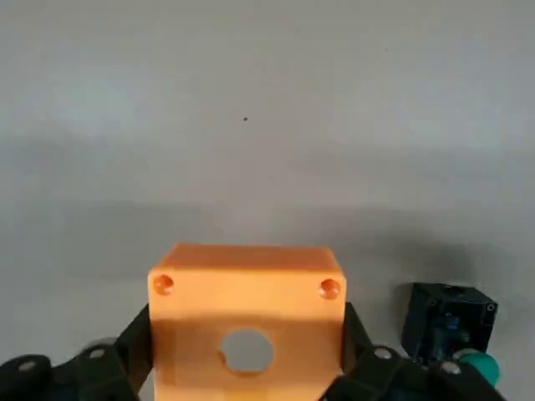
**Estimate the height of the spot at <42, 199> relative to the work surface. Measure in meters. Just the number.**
0.000

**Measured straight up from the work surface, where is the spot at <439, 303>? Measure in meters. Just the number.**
0.035

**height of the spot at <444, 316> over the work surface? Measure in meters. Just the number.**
0.038

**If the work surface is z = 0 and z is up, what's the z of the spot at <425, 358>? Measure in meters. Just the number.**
0.038

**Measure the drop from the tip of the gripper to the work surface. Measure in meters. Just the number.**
0.170

